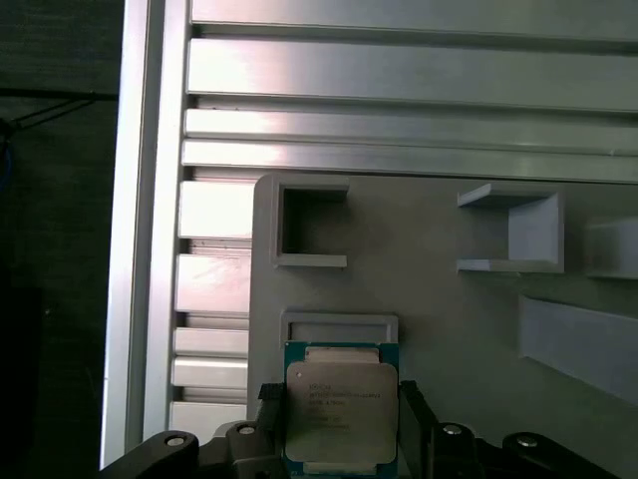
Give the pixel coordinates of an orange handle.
no orange handle in this image
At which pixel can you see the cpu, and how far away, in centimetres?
(339, 411), 14.8 cm
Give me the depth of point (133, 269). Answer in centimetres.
around 21.5 cm
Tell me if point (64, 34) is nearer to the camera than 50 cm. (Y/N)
N
